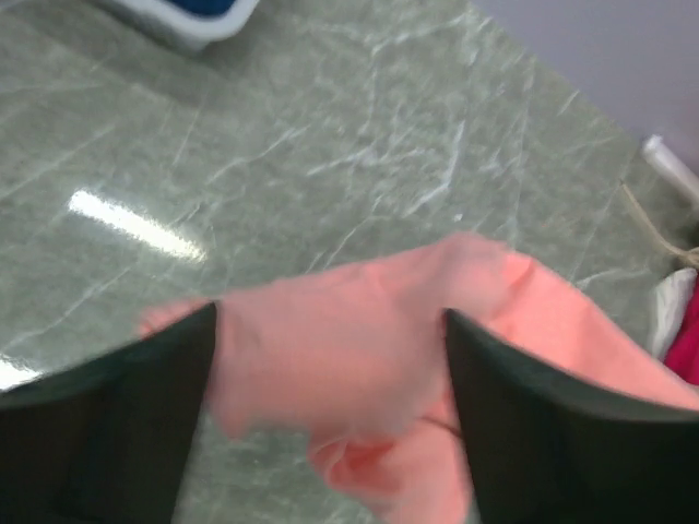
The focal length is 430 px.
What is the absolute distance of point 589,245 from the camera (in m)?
0.613

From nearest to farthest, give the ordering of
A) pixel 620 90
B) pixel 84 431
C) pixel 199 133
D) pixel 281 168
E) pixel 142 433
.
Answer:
pixel 84 431
pixel 142 433
pixel 199 133
pixel 281 168
pixel 620 90

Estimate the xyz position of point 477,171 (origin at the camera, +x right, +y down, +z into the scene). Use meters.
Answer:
(0.166, -0.118, 0.544)

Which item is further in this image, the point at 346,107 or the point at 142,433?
the point at 346,107

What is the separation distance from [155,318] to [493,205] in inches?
16.34

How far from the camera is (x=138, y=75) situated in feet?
1.298

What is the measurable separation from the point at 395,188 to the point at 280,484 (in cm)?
33.5

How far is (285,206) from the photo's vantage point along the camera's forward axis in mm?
440

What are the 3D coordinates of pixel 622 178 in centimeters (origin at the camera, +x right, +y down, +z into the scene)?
(42.5, -13.4, 65.7)

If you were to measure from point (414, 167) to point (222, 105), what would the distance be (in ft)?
0.737

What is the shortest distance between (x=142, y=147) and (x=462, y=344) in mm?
370

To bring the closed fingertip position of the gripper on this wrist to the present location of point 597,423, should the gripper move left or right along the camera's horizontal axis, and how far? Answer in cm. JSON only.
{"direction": "right", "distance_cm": 4.0}

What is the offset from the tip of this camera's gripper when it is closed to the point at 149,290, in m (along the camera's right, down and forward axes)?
(-0.173, 0.006, 0.234)

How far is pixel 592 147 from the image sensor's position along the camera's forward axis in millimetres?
636

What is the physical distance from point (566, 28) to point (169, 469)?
67.1 cm

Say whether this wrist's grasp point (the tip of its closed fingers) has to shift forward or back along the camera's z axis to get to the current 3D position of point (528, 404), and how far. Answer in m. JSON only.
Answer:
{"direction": "back", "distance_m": 0.068}

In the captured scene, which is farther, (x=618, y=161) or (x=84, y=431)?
(x=618, y=161)

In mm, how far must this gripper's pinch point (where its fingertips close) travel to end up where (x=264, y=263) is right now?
288

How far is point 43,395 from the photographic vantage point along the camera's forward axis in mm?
70

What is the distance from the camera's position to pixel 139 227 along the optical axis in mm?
385

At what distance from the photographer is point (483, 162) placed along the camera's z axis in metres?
0.550

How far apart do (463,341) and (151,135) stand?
1.226ft

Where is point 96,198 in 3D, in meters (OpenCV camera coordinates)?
(-0.221, -0.059, 0.373)

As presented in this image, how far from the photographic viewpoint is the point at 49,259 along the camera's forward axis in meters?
0.356

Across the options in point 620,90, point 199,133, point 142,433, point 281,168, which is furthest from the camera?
point 620,90

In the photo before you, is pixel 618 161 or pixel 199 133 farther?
pixel 618 161

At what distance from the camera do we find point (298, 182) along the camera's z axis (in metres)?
0.448
